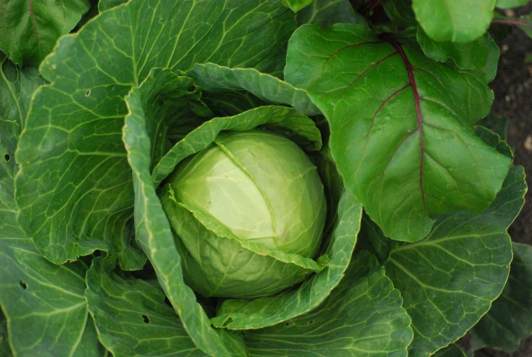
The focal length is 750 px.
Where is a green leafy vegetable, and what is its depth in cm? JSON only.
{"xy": [397, 126], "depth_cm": 64.9}
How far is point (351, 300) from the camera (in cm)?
75.6
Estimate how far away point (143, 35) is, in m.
0.67
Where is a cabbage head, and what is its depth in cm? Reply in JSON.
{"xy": [245, 214], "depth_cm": 68.3}
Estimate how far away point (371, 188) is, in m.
0.65
